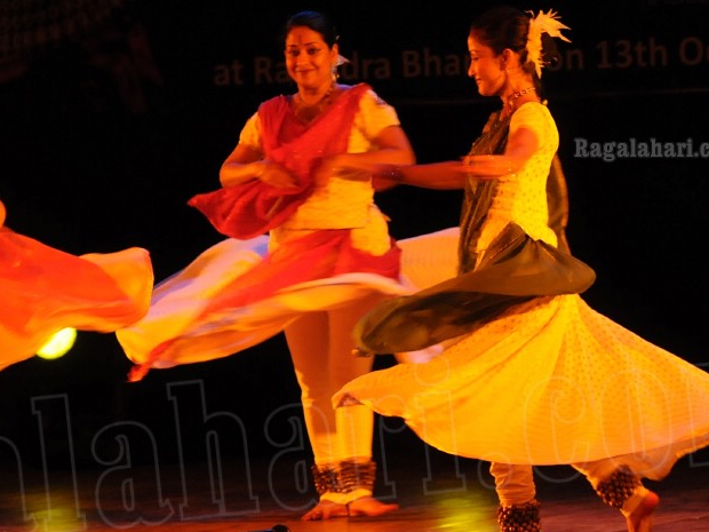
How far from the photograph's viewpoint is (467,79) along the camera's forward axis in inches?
704

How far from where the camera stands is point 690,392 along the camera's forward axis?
38.5 feet

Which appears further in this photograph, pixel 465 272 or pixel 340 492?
pixel 340 492

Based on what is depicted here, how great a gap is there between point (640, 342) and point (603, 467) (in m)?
0.37

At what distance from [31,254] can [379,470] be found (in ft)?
18.5

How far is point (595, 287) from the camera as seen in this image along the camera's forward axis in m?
18.7

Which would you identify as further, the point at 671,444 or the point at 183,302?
the point at 183,302

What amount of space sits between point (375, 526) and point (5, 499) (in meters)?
3.28

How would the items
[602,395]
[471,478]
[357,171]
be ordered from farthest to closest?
[471,478]
[357,171]
[602,395]

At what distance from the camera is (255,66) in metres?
18.1

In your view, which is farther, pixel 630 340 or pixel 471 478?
pixel 471 478

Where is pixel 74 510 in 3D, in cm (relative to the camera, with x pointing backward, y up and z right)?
(-1566, -91, -104)

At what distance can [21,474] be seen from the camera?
18885 millimetres

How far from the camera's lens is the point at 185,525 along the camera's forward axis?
47.7 feet

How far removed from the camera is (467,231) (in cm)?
1221

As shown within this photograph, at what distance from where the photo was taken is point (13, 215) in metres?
19.6

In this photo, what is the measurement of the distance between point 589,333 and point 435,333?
1.55ft

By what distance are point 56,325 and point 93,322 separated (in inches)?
17.2

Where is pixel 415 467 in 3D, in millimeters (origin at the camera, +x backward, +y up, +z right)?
(-18230, -869, 264)

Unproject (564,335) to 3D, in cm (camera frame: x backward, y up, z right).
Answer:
(-1169, -19, 58)

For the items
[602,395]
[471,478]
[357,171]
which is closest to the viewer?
[602,395]

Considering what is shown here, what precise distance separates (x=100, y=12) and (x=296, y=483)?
2.65 meters

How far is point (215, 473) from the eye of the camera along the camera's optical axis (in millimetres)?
18225
